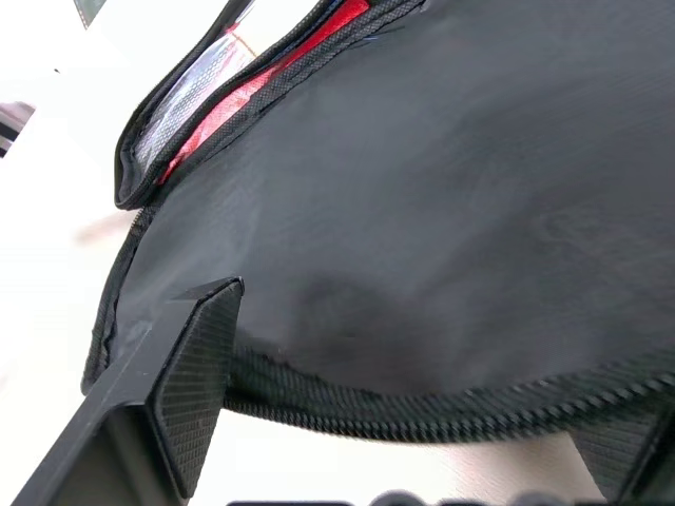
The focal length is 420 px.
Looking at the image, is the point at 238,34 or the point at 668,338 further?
the point at 238,34

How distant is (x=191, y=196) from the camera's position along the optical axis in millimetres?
182

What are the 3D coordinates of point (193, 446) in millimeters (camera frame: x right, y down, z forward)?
(-24, 34, 72)

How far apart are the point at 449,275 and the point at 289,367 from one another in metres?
0.044

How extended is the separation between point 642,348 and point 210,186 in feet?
0.509

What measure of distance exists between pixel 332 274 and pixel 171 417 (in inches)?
2.27

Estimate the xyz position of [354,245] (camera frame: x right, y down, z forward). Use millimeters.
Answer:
(6, -2, 113)

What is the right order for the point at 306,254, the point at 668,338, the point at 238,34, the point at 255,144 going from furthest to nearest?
the point at 238,34
the point at 255,144
the point at 306,254
the point at 668,338

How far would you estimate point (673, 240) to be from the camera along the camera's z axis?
84 mm

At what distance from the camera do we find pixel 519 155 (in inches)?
4.02

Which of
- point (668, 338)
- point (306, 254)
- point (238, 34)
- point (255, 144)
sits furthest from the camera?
point (238, 34)

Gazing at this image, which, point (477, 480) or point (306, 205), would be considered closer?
point (477, 480)

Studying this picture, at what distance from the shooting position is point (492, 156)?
4.12 inches

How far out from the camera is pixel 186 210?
0.180 m

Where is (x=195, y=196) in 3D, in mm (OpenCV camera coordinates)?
(-59, -24, 180)

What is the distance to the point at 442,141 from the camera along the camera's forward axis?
0.372ft

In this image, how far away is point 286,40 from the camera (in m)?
0.185

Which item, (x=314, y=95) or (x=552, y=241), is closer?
(x=552, y=241)

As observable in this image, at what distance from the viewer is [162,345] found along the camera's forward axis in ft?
0.225

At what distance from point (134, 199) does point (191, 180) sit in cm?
4.4

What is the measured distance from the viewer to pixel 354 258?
0.363 ft

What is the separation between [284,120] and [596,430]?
141 millimetres

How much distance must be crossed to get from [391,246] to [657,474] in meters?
0.066
